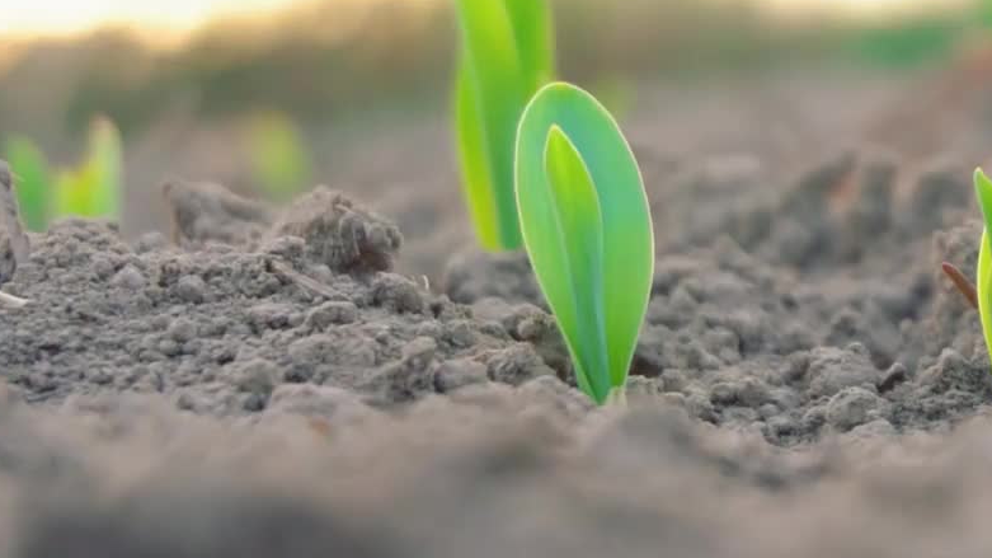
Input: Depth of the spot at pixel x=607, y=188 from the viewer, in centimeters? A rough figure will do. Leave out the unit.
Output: 26
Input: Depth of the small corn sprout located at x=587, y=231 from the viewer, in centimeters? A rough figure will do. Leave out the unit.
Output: 25
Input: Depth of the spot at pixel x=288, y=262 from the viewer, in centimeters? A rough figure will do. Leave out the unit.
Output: 27
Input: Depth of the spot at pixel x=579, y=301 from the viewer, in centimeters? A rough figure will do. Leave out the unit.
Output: 25
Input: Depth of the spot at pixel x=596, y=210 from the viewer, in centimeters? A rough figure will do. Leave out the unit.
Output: 25
